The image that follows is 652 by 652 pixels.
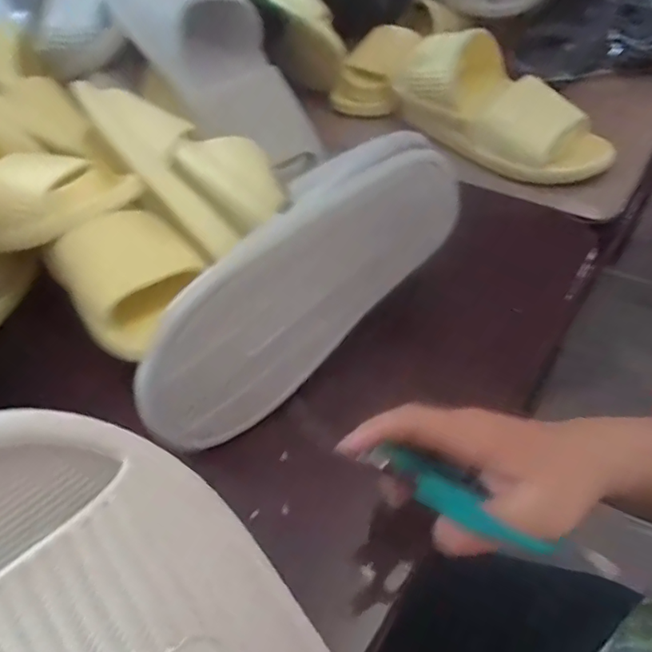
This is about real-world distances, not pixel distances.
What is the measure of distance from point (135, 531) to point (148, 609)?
0.024 metres

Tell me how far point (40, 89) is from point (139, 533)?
1.742 ft

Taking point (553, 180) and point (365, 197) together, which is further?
point (553, 180)

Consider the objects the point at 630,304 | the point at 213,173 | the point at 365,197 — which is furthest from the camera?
the point at 630,304

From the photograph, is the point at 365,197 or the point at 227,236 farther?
the point at 227,236

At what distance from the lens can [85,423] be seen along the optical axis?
0.651 feet

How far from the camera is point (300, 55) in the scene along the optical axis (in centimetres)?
66.2

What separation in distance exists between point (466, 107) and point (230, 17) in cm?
25.9

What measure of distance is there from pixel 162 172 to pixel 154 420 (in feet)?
0.708

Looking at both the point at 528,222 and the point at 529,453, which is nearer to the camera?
the point at 529,453

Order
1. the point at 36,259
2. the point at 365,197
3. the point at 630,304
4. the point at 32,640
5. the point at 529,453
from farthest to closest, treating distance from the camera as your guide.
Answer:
the point at 630,304
the point at 36,259
the point at 365,197
the point at 529,453
the point at 32,640

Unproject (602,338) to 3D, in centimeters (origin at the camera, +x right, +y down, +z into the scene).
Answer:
(66.6, 3.0, 124.2)

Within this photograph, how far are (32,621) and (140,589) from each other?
31mm

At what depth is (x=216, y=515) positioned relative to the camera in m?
0.198

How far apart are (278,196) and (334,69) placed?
32.9 cm

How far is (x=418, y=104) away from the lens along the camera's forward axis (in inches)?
22.91

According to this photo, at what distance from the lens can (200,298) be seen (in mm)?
331

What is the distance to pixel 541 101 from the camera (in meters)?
0.537

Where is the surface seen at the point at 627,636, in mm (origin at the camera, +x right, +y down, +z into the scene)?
(150, 155, 257)

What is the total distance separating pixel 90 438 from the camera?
19.4 centimetres

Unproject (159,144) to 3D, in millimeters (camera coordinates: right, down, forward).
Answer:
(-144, -157, 445)

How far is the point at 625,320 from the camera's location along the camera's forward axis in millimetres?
1265

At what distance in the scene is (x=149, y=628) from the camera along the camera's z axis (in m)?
0.158
